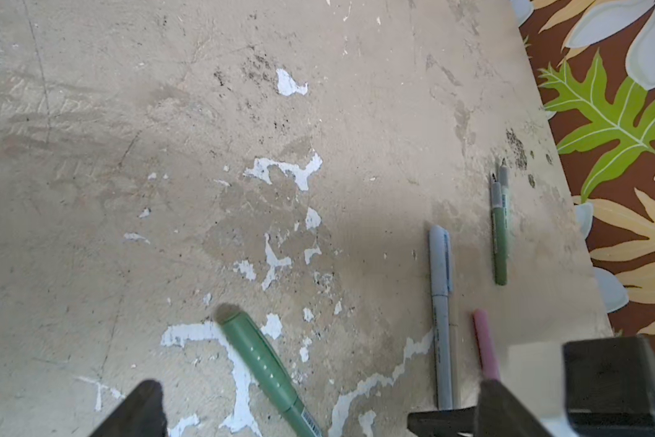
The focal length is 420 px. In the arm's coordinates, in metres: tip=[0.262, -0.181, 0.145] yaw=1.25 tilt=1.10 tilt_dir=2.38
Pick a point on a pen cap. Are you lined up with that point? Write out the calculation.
Pen cap: at (242, 333)
Where the gripper would land if it went straight down: (121, 406)
Error right in the image ≈ 0.052 m
Error up in the image ≈ 0.032 m
Image right, in the arm's axes = (cos(yaw), sin(yaw)) = (cos(1.25), sin(1.25)) = (0.315, 0.949)
Image up, in the arm's axes = (-sin(yaw), cos(yaw)) = (-0.949, 0.315)
Move = error right × image right + error up × image up = 0.052 × (0.315, 0.949) + 0.032 × (-0.949, 0.315) = (-0.014, 0.059) m
Goal = tip + move = (0.262, -0.181) + (-0.014, 0.059) = (0.248, -0.122) m
Distance to move = √((-0.014)² + 0.059²) = 0.061 m
Lined up (within 0.02 m)? 0.061 ≥ 0.02, so no
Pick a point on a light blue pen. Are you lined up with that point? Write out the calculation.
Light blue pen: at (440, 240)
Where the gripper would land if it went straight down: (121, 406)
Error right in the image ≈ 0.239 m
Error up in the image ≈ 0.117 m
Image right, in the arm's axes = (cos(yaw), sin(yaw)) = (cos(1.25), sin(1.25)) = (0.315, 0.949)
Image up, in the arm's axes = (-sin(yaw), cos(yaw)) = (-0.949, 0.315)
Move = error right × image right + error up × image up = 0.239 × (0.315, 0.949) + 0.117 × (-0.949, 0.315) = (-0.036, 0.264) m
Goal = tip + move = (0.262, -0.181) + (-0.036, 0.264) = (0.226, 0.083) m
Distance to move = √((-0.036)² + 0.264²) = 0.266 m
Lined up (within 0.02 m)? 0.266 ≥ 0.02, so no
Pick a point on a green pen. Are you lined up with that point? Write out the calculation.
Green pen: at (498, 191)
Where the gripper would land if it went straight down: (121, 406)
Error right in the image ≈ 0.367 m
Error up in the image ≈ 0.197 m
Image right, in the arm's axes = (cos(yaw), sin(yaw)) = (cos(1.25), sin(1.25)) = (0.315, 0.949)
Image up, in the arm's axes = (-sin(yaw), cos(yaw)) = (-0.949, 0.315)
Move = error right × image right + error up × image up = 0.367 × (0.315, 0.949) + 0.197 × (-0.949, 0.315) = (-0.071, 0.410) m
Goal = tip + move = (0.262, -0.181) + (-0.071, 0.410) = (0.191, 0.229) m
Distance to move = √((-0.071)² + 0.410²) = 0.416 m
Lined up (within 0.02 m)? 0.416 ≥ 0.02, so no
